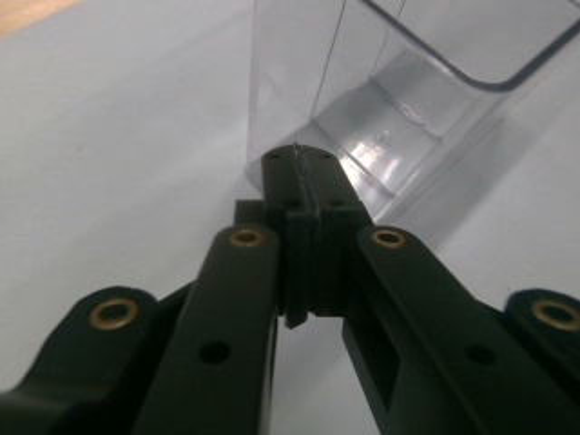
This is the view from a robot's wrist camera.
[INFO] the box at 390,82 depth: 19.7 cm
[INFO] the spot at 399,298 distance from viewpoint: 6.6 cm
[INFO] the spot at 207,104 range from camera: 18.2 cm
